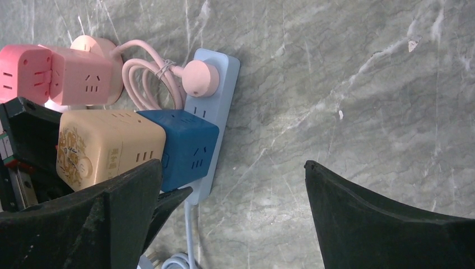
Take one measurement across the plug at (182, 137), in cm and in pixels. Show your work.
True size ≈ 7.4 cm
Opposite edges: (174, 110), (196, 179)
Size in pixels = √((196 − 174)² + (179 − 110)²) = 72 px
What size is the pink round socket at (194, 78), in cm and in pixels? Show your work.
True size ≈ 3.9 cm
Opposite edges: (181, 78), (219, 78)
Size in pixels = 219 − 181 = 38 px
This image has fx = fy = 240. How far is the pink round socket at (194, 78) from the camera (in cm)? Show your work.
Distance from the camera = focal length × true size / size in pixels = 240 × 3.9 / 38 = 24.6 cm
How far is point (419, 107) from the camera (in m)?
0.189
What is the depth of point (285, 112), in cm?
24.3
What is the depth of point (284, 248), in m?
0.264
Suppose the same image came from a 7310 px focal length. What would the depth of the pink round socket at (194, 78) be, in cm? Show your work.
Distance from the camera = focal length × true size / size in pixels = 7310 × 3.9 / 38 = 750.2 cm
